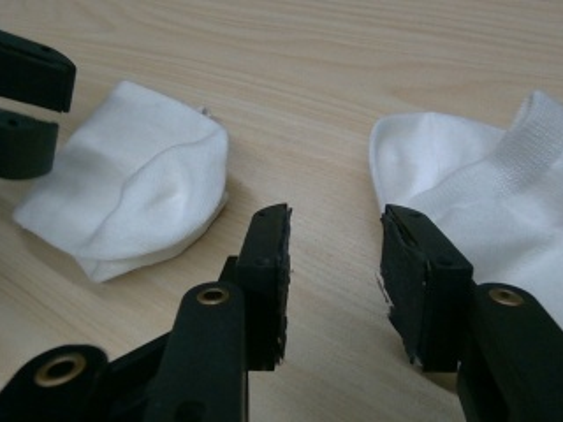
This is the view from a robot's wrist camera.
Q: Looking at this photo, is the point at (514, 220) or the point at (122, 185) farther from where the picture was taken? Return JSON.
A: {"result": "point at (122, 185)"}
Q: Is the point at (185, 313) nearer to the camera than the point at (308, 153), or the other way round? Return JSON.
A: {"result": "point at (185, 313)"}
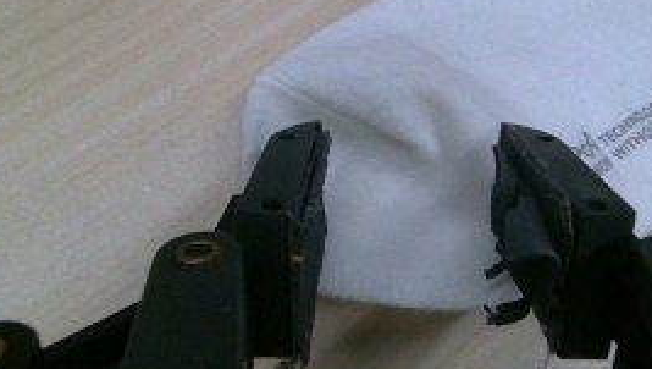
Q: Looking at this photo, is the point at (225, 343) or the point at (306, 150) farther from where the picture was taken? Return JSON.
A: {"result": "point at (306, 150)"}
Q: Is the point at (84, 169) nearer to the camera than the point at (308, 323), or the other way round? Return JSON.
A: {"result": "point at (308, 323)"}
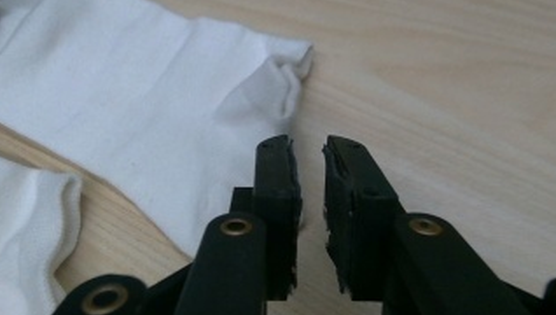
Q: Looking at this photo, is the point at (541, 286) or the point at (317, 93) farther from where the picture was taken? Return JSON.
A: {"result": "point at (317, 93)"}
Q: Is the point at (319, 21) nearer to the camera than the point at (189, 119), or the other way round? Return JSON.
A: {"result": "point at (189, 119)"}
